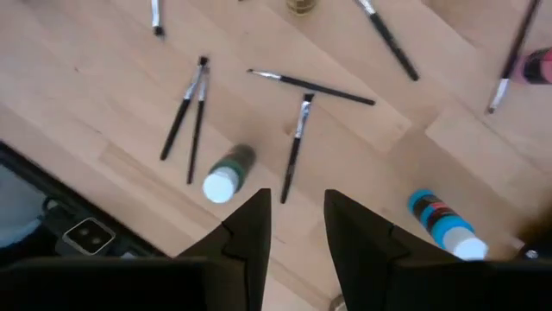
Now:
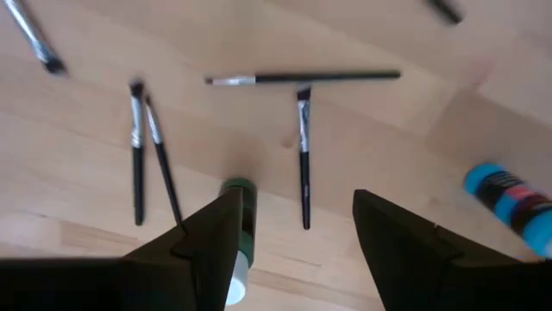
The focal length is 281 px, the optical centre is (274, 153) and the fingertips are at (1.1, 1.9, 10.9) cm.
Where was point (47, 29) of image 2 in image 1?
[165, 7]
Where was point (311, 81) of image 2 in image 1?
[316, 90]
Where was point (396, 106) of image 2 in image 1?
[368, 126]
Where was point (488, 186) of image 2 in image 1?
[421, 202]
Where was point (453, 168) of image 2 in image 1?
[400, 186]
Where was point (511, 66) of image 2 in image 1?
[448, 120]
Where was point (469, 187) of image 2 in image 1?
[410, 203]
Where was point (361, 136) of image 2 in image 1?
[340, 140]
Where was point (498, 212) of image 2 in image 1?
[422, 220]
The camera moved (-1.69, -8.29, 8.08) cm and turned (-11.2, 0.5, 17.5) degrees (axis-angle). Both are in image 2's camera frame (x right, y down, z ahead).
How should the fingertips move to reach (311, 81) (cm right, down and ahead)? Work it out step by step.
Same point in image 1: (316, 90)
Lens distortion: small
Without the rotation = (316, 90) rotated by (11.2, -0.5, -17.5) degrees = (285, 19)
Shift in y = 19 - 81 = -62 px
Pixels from centre = 19 - 153 = -134 px
Depth = (focal length * move down - pixels from centre * move ahead) / shift = (281 * (-8.29) - (-134) * 8.08) / (-62) = (-2329.49 - (-1082.72)) / (-62) = -1246.77 / (-62) = 20.1 cm
Right of the camera = (x - centre x) * depth / focal length = (311 - 274) * 20.1 / 281 = 2.6 cm
Down from the camera = (y - centre y) * depth / focal length = (81 - 153) * 20.1 / 281 = -5.2 cm
Offset = (right, down, depth) - fingertips = (2.6, -5.2, 20.1) - (1.1, 1.9, 10.9) = (1.5, -7.1, 9.2) cm
Between the fingers? no
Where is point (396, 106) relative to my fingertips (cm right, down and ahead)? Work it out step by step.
Same point in image 1: (368, 126)
Lens distortion: small
Without the rotation = (368, 126) rotated by (11.2, -0.5, -17.5) degrees = (348, 41)
Shift in y = 41 - 106 = -65 px
Pixels from centre = 41 - 153 = -112 px
Depth = (focal length * move down - pixels from centre * move ahead) / shift = (281 * (-8.29) - (-112) * 8.08) / (-65) = (-2329.49 - (-904.96)) / (-65) = -1424.53 / (-65) = 21.9 cm
Right of the camera = (x - centre x) * depth / focal length = (396 - 274) * 21.9 / 281 = 9.5 cm
Down from the camera = (y - centre y) * depth / focal length = (106 - 153) * 21.9 / 281 = -3.7 cm
Offset = (right, down, depth) - fingertips = (9.5, -3.7, 21.9) - (1.1, 1.9, 10.9) = (8.4, -5.6, 11.0) cm
Between the fingers? no
